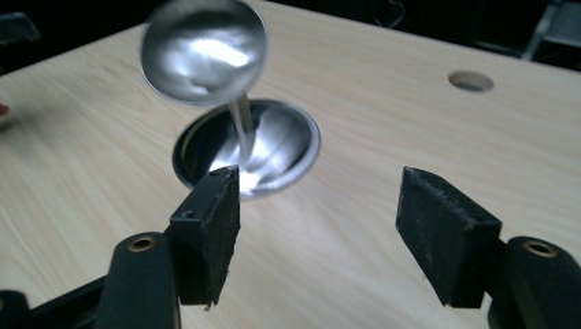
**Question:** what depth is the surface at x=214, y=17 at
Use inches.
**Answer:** 8.3 in

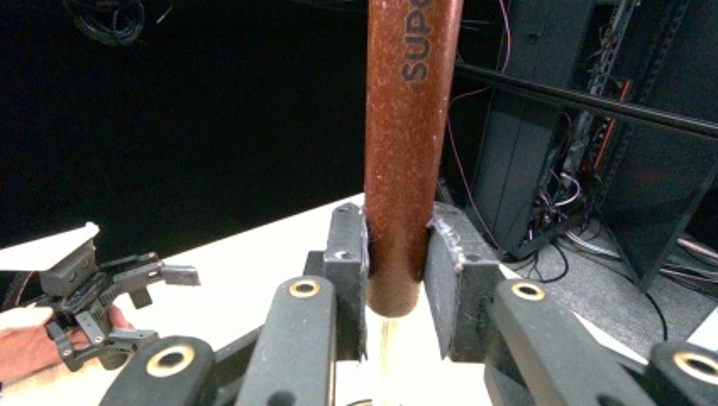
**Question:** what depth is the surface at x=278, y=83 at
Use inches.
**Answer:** 41.2 in

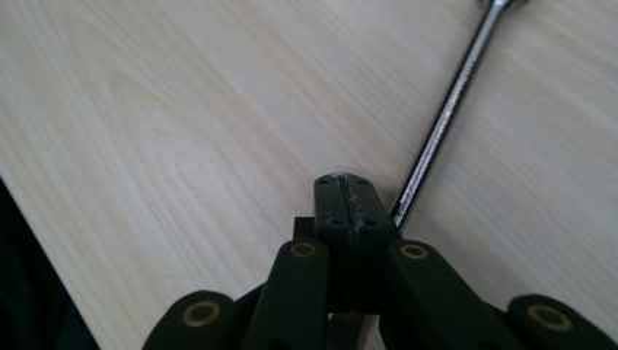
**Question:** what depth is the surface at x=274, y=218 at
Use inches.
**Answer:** 4.6 in

